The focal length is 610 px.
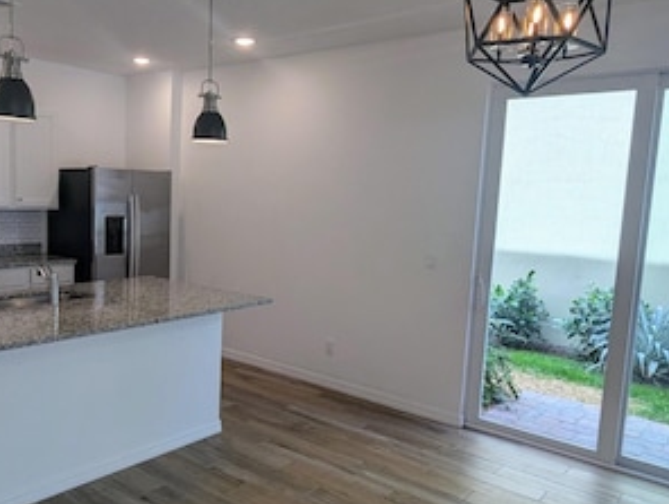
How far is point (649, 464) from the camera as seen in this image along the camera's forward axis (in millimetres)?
4082

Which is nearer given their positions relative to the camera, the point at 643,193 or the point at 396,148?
the point at 643,193

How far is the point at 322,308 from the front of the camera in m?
5.18

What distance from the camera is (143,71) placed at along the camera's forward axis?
5969 mm

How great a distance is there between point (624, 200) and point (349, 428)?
2.24 m

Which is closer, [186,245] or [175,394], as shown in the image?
[175,394]

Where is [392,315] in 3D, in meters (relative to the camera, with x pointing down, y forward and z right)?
(0.49, 4.84, 0.39)

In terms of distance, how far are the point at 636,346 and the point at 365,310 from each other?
179 cm

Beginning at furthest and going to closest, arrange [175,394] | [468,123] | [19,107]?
1. [468,123]
2. [175,394]
3. [19,107]

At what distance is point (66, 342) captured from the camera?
297 cm

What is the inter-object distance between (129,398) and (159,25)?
2.60 metres

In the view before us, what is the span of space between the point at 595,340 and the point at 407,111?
1982 mm

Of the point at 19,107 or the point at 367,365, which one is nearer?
the point at 19,107

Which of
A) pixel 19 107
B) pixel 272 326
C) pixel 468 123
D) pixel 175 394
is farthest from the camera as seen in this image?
pixel 272 326

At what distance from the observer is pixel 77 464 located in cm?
313

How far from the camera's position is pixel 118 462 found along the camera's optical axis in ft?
11.0

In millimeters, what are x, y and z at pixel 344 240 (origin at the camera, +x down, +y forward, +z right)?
(-87, 5042, 37)

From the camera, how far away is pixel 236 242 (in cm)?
568

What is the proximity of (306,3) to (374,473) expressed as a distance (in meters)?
2.85

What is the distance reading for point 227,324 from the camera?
5823 mm

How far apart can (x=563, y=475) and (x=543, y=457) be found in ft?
0.79

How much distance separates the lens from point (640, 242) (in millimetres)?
4018

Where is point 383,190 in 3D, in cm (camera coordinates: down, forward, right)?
(-46, 484, 32)
